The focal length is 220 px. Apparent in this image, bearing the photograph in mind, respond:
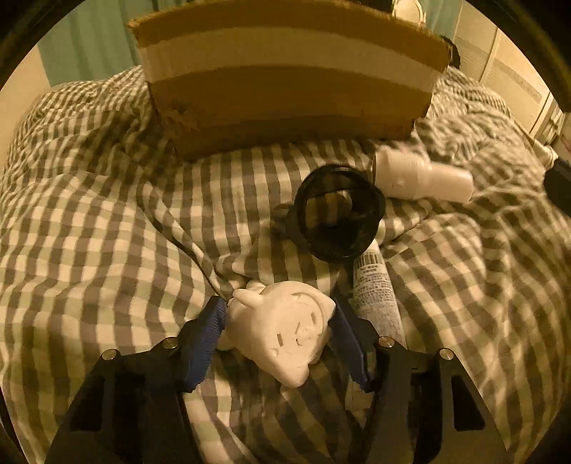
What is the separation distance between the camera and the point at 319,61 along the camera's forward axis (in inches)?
4.58

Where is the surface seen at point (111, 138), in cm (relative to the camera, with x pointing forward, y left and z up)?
(16.6, 17.7, 11.4)

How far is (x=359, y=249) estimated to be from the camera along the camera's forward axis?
132mm

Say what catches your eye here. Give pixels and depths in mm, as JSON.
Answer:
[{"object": "smooth white plastic bottle", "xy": [424, 176], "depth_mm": 144}, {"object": "printed white tube", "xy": [376, 292], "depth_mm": 111}, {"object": "matte white cartoon figurine", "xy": [281, 332], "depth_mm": 95}]

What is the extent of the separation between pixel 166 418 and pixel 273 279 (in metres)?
0.110

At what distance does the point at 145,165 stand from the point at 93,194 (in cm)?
6.4

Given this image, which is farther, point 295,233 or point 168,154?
point 168,154

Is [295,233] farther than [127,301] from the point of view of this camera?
Yes

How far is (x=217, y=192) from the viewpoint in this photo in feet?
0.556

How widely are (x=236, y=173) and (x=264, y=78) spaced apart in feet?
0.268

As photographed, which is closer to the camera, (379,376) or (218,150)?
(379,376)

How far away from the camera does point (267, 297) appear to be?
102 millimetres

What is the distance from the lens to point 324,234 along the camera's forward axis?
145mm

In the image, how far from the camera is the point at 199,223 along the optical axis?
6.44 inches

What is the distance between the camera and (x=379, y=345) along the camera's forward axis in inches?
2.83

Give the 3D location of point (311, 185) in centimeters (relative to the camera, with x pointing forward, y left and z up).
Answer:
(12.5, -2.0, 3.5)

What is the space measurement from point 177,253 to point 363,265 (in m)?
0.126

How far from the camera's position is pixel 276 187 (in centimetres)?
16.8
